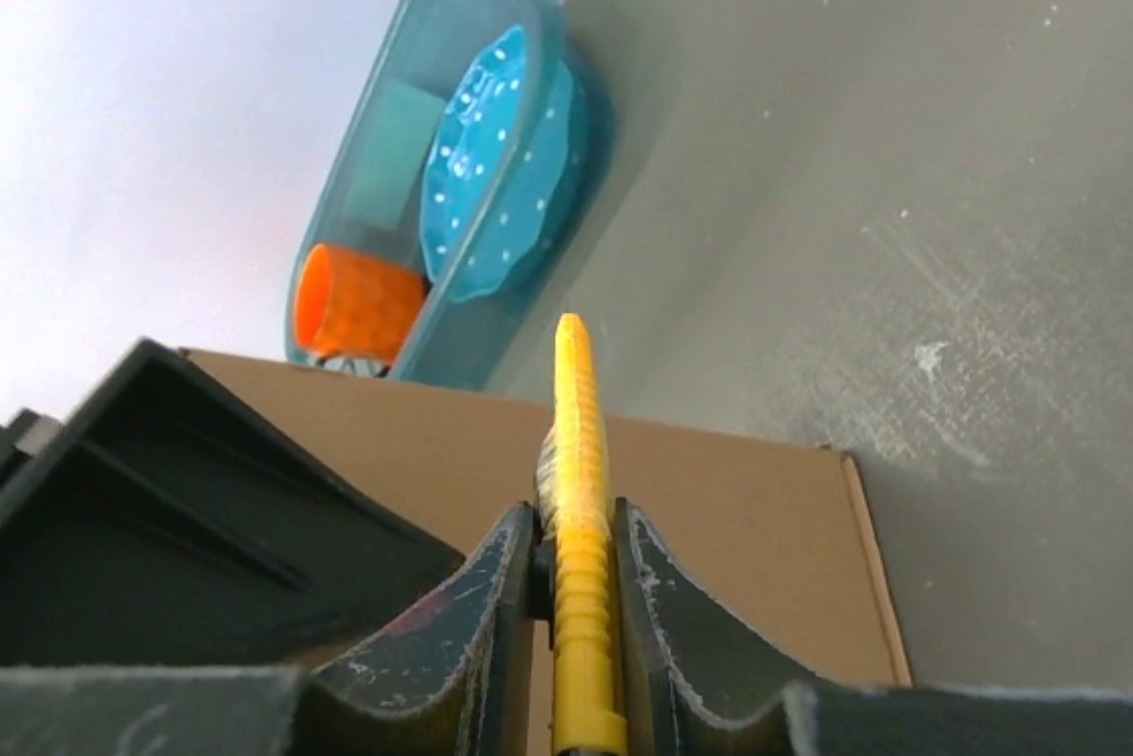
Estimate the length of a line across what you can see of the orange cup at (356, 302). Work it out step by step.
Actual size ≈ 8.3 cm
Edges: (338, 355), (372, 257)
Apparent size = √((372 - 338)² + (355 - 257)²) = 104 px
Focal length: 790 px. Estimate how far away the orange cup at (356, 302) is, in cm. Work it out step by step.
Depth = focal length × actual size / apparent size = 790 × 8.3 / 104 = 63.0 cm
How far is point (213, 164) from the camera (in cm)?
61.4
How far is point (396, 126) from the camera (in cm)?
63.0
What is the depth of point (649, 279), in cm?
45.4
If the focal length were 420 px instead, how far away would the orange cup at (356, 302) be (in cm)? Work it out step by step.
Depth = focal length × actual size / apparent size = 420 × 8.3 / 104 = 33.5 cm
